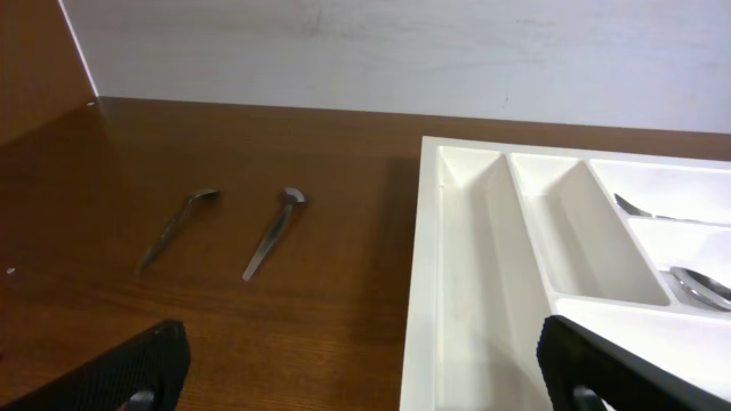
Which way is the silver utensil @ (292, 194), left or right of the gripper jaws? Answer: Left.
From this vantage point, how far off is the silver utensil @ (292, 194)? Answer: About 16.4 inches.
